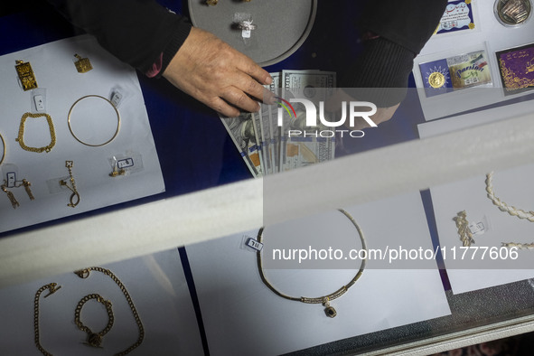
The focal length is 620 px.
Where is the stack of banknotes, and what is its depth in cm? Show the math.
Pixel: (276, 130)
Edges: (249, 169), (328, 71)
Size in the image = √((328 − 249)² + (169 − 71)²) = 126 px
Physical size ≈ 15.5 cm
Depth = focal length × physical size / size in the image = 620 × 15.5 / 126 = 76.3 cm
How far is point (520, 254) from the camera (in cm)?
77.2
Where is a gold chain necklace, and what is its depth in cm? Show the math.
Pixel: (320, 298)
Edges: (267, 285), (364, 267)
Size in the image = √((364 − 267)² + (285 − 267)²) = 99 px
Physical size ≈ 12.3 cm
Depth = focal length × physical size / size in the image = 620 × 12.3 / 99 = 77.0 cm
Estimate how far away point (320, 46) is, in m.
0.766
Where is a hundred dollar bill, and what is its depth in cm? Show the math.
Pixel: (293, 124)
Edges: (301, 166), (309, 70)
Size in the image = √((309 − 301)² + (166 − 70)²) = 96 px
Physical size ≈ 12.0 cm
Depth = focal length × physical size / size in the image = 620 × 12.0 / 96 = 77.5 cm
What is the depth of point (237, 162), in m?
0.766
